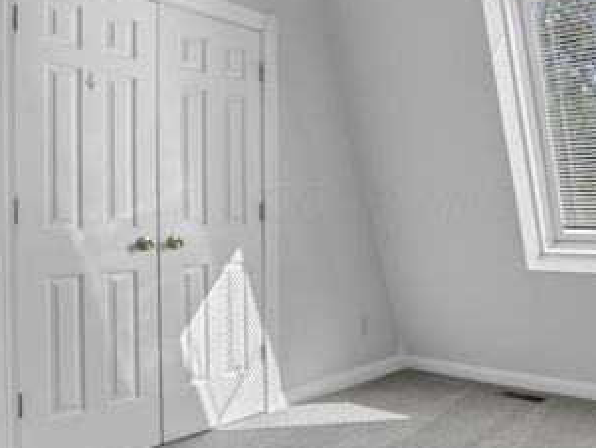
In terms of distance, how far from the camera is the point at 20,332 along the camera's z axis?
2.77 meters

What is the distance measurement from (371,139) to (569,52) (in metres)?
1.22

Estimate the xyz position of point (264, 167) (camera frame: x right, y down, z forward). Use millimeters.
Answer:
(-164, -294, 3674)

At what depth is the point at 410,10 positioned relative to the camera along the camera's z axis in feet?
11.7

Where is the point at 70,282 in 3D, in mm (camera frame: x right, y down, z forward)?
(-887, 228, 2922)

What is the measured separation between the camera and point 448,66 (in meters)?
3.58

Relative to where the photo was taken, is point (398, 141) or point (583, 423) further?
point (398, 141)

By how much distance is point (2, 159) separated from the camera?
270cm

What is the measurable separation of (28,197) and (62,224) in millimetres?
172

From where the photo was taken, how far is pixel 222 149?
3472 mm

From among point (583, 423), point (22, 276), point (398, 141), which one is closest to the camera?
point (22, 276)

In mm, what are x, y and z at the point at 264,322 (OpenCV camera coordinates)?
(-163, 504, 3694)

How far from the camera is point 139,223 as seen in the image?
3135 mm

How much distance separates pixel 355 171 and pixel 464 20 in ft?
3.92

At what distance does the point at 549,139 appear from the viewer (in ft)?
12.1

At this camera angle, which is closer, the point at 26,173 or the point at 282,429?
the point at 26,173

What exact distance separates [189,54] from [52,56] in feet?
2.17

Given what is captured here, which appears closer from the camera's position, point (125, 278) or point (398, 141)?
point (125, 278)

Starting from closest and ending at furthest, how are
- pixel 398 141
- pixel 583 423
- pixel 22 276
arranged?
pixel 22 276, pixel 583 423, pixel 398 141

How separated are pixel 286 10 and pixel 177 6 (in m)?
0.72

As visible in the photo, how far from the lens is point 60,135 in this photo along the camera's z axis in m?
2.87

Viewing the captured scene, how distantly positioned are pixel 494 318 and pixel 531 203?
29.3 inches

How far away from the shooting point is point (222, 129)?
3.46 m
